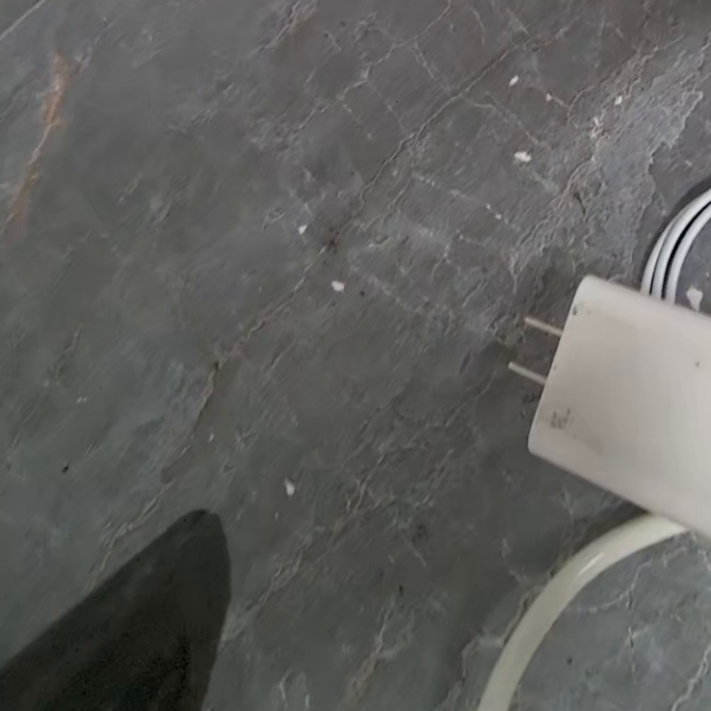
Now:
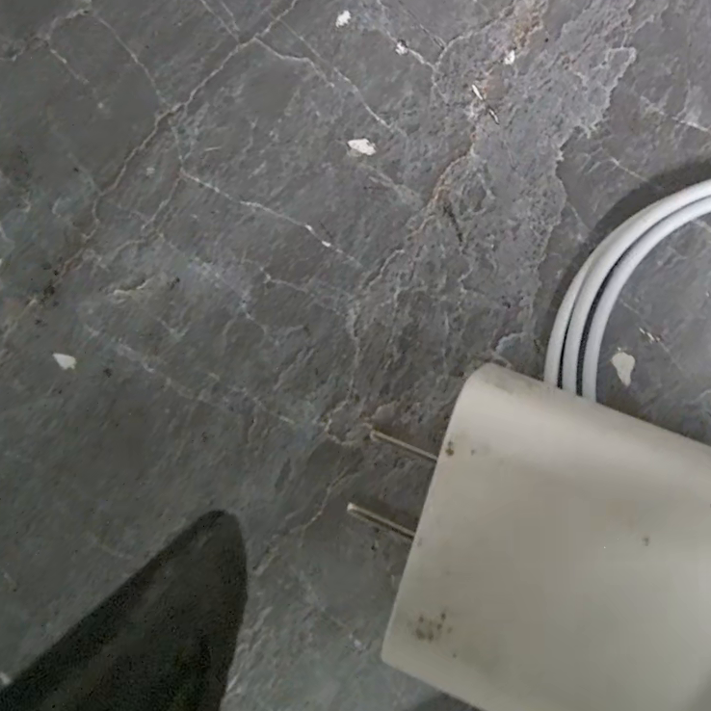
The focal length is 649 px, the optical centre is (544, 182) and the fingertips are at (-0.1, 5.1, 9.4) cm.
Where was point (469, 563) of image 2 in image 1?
[584, 379]
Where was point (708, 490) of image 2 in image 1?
out of view
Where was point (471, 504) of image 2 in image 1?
[585, 344]
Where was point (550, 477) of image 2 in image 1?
[634, 327]
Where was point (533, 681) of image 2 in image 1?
[624, 452]
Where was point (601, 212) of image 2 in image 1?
[679, 195]
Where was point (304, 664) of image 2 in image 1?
[473, 489]
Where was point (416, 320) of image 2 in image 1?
[554, 264]
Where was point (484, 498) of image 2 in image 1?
[593, 340]
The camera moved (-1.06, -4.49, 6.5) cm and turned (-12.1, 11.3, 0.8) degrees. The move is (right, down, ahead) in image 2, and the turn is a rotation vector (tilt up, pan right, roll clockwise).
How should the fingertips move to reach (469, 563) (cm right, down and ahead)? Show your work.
Same point in image 1: (584, 379)
Lens distortion: small
Corrected for the turn = (584, 379) rotated by (12.1, -11.3, -0.8) degrees = (458, 237)
Shift in y = 237 - 563 = -326 px
Pixels from centre = 237 - 182 = 55 px
Depth = (focal length · move down - pixels from centre · move ahead) / shift = (649 · (-4.49) - 55 · 6.5) / (-326) = (-2914.01 - 357.5) / (-326) = -3271.51 / (-326) = 10.0 cm
Right of the camera ≈ -1.2 cm
Down from the camera ≈ 5.5 cm
Offset = (right, down, depth) - fingertips = (-1.2, 5.5, 10.0) - (-0.1, 5.1, 9.4) = (-1.1, 0.4, 0.6) cm
Between the fingers? yes
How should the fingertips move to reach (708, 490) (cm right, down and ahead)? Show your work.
Same point in image 1: out of view, so can't triangulate
Depth ≈ 10.5 cm
Right of the camera ≈ 2.7 cm
Down from the camera ≈ 4.7 cm
Offset = (right, down, depth) - fingertips = (2.7, 4.7, 10.5) - (-0.1, 5.1, 9.4) = (2.8, -0.4, 1.1) cm
Between the fingers? maybe
